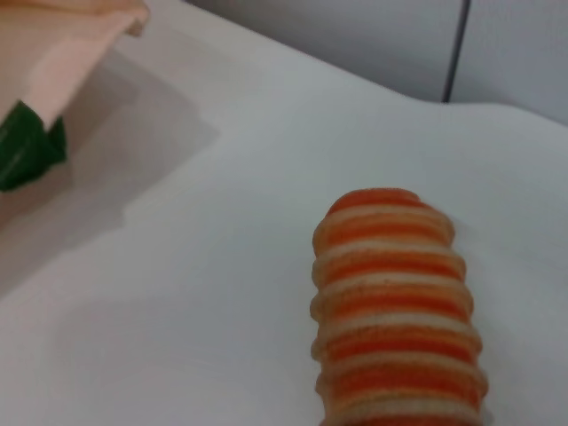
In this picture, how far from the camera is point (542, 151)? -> roughly 290 millimetres
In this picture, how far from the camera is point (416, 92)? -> roughly 354 millimetres
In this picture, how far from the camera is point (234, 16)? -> roughly 412 millimetres
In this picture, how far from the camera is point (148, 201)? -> roughly 294 millimetres
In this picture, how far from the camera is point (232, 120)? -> roughly 324 millimetres
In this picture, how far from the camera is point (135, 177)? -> roughly 305 millimetres
